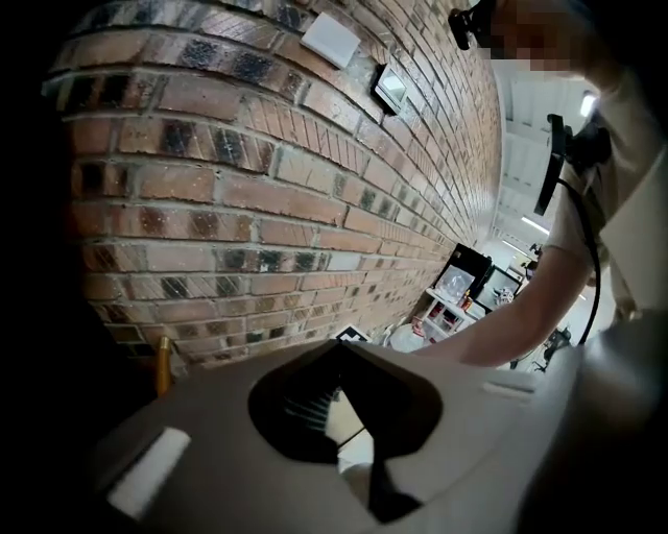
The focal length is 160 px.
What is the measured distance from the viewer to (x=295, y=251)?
32.1 cm

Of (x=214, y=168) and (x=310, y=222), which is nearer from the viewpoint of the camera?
(x=214, y=168)

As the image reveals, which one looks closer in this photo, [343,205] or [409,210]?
[343,205]

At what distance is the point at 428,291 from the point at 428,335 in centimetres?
60.7

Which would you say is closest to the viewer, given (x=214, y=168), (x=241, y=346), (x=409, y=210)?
(x=214, y=168)

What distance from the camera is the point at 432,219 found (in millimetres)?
631

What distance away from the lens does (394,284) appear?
2.425ft

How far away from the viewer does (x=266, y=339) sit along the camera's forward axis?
1.358 ft

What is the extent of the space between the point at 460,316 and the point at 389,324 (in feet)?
1.950

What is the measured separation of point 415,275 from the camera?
35.12 inches

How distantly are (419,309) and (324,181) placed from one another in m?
1.666

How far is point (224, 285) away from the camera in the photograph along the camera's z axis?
0.264 metres

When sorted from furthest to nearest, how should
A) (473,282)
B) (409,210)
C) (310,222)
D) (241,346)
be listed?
(473,282) → (409,210) → (241,346) → (310,222)

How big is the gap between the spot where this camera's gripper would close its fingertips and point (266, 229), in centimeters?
23.2

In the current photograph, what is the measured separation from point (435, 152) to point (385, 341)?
1.354 m

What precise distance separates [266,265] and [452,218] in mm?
1019

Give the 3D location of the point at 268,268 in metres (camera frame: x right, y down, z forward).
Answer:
(-0.137, 0.005, 0.303)

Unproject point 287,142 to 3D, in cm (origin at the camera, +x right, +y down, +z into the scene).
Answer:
(-7.5, -19.0, 19.9)

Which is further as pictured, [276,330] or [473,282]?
[473,282]

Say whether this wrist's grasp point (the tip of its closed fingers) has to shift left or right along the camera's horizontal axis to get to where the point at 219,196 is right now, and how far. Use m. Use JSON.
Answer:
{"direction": "left", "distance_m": 0.179}

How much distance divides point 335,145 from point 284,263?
9.78 inches

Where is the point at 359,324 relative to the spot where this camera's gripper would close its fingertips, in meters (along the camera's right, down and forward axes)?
(0.108, 0.246, 0.655)

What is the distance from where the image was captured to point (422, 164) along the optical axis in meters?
0.398

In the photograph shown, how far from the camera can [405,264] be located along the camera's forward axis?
696mm

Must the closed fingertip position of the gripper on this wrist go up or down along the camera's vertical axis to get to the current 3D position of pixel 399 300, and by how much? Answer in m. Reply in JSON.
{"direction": "down", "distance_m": 0.170}

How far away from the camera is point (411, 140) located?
325mm

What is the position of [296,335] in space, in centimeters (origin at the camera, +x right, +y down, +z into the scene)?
(-13.2, 23.1, 49.0)
